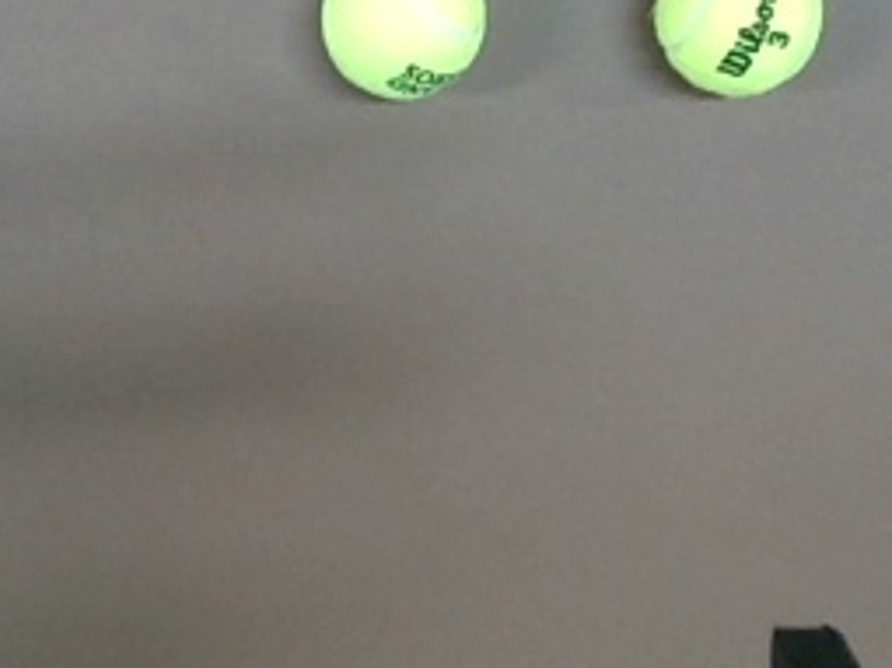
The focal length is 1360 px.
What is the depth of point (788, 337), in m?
0.617
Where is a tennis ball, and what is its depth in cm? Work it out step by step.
Location: (404, 1)
Edge pixels: (323, 17), (484, 17)
Span in pixels = 484 − 323 = 161 px
True span ≈ 6.5 cm
Depth = focal length × true span ÷ span in pixels = 1360 × 6.5 ÷ 161 = 54.9 cm
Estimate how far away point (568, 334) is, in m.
0.618
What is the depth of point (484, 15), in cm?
59.3
